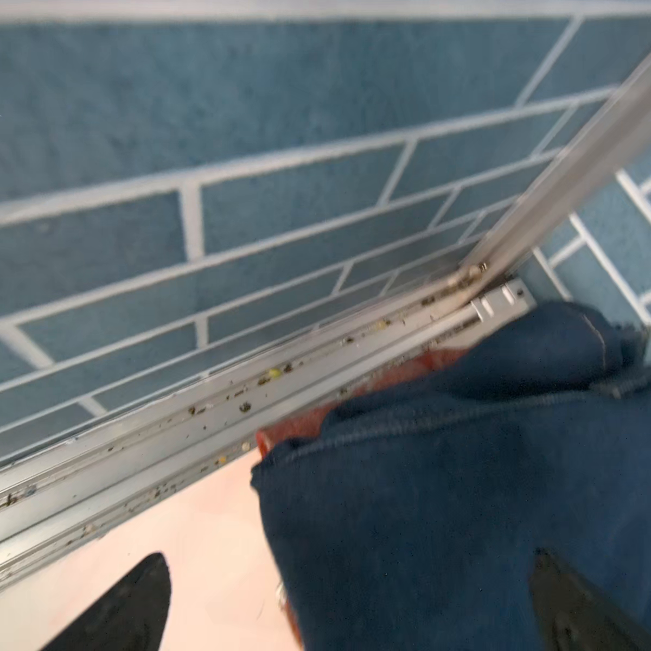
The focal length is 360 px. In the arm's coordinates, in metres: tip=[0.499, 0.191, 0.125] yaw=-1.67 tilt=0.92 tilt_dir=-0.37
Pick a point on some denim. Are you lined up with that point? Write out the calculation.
Denim: pixel (557, 446)
Spot straight below the gripper: (322, 559)
Offset right in the picture: about 0.089 m
Offset up in the picture: about 0.034 m
Picture right, in the arm's axes = (cos(yaw), sin(yaw)) = (cos(-1.67), sin(-1.67)) = (-0.099, -0.995)
Picture up, in the arm's axes = (-sin(yaw), cos(yaw)) = (0.995, -0.099)
Move = offset right * picture right + offset up * picture up = 0.089 * (-0.099, -0.995) + 0.034 * (0.995, -0.099) = (0.025, -0.092) m
Goal = tip + move = (0.499, 0.191) + (0.025, -0.092) = (0.524, 0.099) m
Distance to move = sqrt(0.025^2 + (-0.092)^2) = 0.095 m
Lined up (within 0.02 m)? 0.095 >= 0.02, so no
